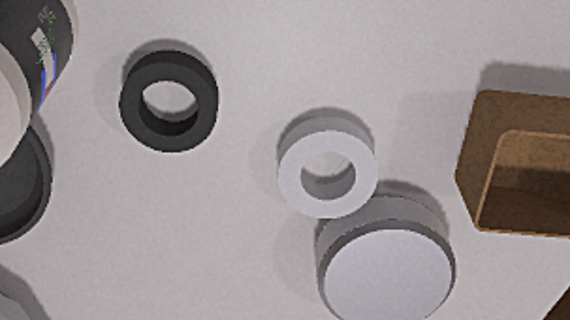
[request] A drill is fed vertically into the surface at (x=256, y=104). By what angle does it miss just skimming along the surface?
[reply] 90 degrees
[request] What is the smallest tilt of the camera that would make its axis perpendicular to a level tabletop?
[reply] 28 degrees
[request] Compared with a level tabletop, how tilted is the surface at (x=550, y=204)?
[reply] 90 degrees
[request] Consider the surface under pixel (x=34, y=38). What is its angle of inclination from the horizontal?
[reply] 90 degrees
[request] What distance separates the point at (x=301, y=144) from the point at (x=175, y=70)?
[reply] 7.9 cm
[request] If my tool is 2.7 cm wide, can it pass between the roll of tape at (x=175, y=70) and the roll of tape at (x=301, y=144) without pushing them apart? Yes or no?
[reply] Yes
